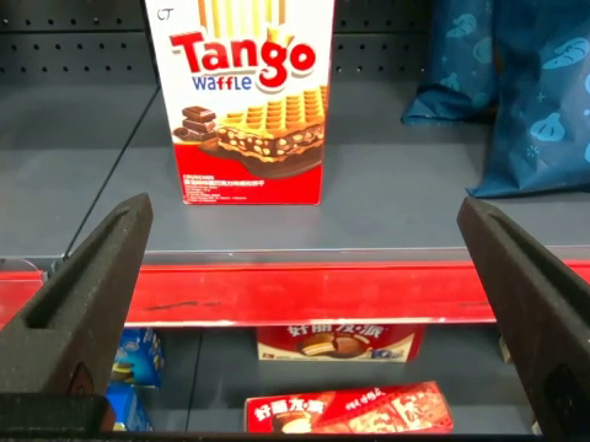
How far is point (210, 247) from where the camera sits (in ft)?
0.865

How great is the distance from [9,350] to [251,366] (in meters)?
0.623

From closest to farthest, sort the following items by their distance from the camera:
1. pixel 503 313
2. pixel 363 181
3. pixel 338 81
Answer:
pixel 503 313, pixel 363 181, pixel 338 81

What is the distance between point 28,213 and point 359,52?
390 mm

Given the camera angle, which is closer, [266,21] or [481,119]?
[266,21]

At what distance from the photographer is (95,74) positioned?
18.58 inches

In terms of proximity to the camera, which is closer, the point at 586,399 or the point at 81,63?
the point at 586,399

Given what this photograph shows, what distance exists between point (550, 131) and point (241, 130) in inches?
8.30

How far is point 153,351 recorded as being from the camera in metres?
0.606

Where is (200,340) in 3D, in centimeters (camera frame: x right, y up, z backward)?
(-16.1, -20.6, -68.1)

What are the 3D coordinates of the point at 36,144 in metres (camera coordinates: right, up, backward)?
(-0.242, 0.072, -0.364)

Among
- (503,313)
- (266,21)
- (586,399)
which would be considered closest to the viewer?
(586,399)

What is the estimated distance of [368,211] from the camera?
29.9 centimetres

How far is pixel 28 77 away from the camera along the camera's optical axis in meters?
0.473

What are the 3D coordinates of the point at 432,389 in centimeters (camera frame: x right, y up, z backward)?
(17.8, -22.0, -52.6)

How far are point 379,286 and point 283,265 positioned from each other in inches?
2.52

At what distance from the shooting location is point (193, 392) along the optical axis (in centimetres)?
62.1

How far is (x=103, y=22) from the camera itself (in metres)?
0.438

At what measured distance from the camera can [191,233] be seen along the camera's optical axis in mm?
274

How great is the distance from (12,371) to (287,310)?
0.687ft

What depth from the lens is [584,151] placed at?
27.4cm

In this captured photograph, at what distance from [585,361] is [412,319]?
20.6cm

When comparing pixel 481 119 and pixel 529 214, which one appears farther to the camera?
pixel 481 119
